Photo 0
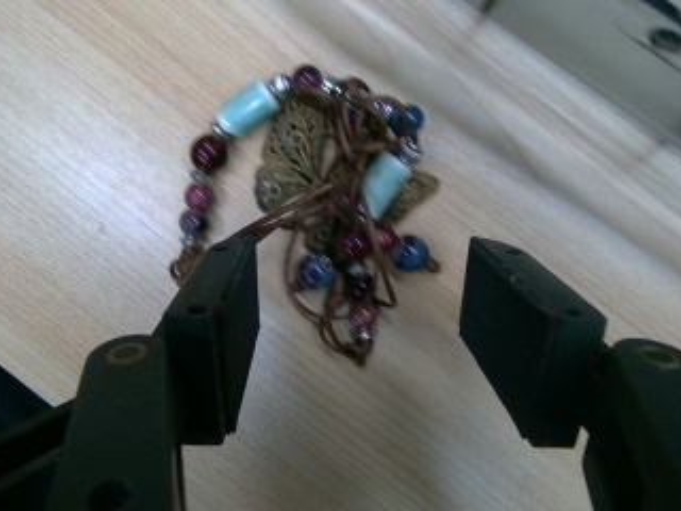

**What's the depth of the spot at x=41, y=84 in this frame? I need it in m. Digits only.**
0.126

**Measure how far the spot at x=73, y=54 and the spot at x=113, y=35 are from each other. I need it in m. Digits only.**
0.013

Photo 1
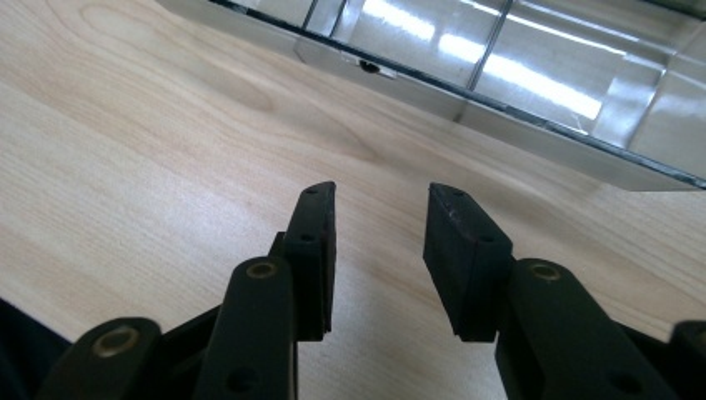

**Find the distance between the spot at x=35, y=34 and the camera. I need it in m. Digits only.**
0.168

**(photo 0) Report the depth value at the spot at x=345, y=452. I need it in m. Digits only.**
0.131

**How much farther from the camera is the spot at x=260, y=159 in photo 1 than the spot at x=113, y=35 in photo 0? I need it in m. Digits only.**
0.027

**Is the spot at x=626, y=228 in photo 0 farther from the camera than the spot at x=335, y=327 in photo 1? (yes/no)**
no

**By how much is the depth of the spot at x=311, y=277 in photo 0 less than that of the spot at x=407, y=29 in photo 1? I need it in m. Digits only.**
0.022

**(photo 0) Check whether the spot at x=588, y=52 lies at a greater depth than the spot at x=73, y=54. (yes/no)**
no

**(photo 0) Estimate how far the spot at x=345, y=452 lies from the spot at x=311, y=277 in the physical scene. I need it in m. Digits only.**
0.052

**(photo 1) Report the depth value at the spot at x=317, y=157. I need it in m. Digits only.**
0.147

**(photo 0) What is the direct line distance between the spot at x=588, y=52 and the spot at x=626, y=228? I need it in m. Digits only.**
0.048

